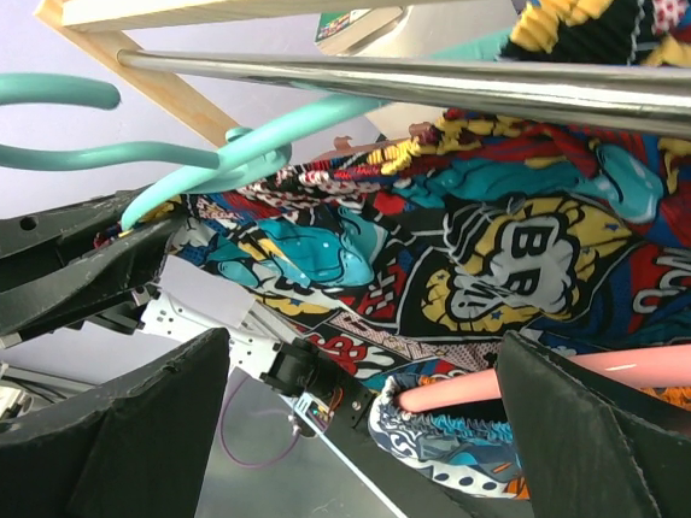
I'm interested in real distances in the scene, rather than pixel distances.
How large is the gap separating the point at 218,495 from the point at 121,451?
2.976 feet

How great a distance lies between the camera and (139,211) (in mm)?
247

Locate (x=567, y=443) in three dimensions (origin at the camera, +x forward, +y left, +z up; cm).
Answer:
(9.3, -4.5, -3.8)

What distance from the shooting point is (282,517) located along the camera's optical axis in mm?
760

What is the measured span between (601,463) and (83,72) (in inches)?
33.66

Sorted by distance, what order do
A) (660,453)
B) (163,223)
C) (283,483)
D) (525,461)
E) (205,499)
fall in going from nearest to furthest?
(660,453)
(525,461)
(163,223)
(283,483)
(205,499)

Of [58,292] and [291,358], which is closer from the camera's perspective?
[58,292]

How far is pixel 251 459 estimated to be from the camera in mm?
857

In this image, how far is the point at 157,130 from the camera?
32.53 inches

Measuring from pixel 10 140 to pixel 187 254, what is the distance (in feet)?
1.929

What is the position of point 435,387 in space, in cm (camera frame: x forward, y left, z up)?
(18.8, -3.7, -5.2)

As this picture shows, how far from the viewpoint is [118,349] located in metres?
0.911

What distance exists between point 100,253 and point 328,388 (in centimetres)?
55.7

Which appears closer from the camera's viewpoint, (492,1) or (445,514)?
(445,514)

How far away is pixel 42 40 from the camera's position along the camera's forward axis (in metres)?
0.695

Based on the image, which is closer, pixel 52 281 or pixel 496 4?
pixel 52 281

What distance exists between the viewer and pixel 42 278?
10.49 inches

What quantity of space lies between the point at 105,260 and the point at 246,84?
0.678 m

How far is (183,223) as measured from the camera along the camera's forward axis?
0.272 m

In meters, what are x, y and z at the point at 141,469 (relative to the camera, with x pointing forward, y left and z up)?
(0.093, 0.040, -0.041)

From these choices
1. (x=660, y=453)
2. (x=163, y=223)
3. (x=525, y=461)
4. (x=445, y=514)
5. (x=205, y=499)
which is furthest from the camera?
(x=205, y=499)

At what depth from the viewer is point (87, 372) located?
88.7cm

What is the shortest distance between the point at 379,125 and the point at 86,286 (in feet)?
2.167
